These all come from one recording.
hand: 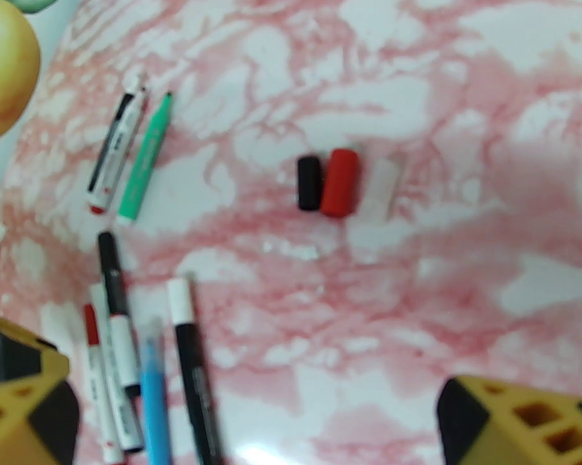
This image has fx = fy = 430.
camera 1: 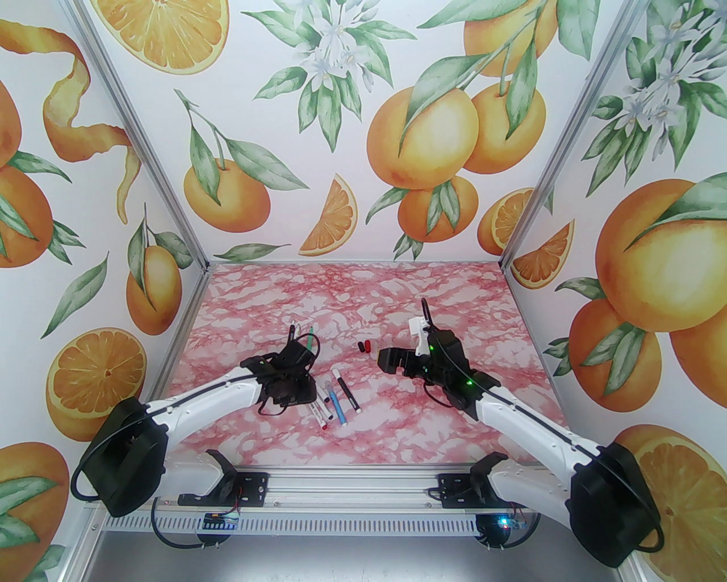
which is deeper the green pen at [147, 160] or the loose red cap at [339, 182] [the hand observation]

green pen

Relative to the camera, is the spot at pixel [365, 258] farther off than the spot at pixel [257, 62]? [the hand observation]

no

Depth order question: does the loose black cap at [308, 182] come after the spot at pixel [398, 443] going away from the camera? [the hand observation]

yes

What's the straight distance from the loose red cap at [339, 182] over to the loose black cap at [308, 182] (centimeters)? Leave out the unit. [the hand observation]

2.0

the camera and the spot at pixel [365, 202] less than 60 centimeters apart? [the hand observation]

yes

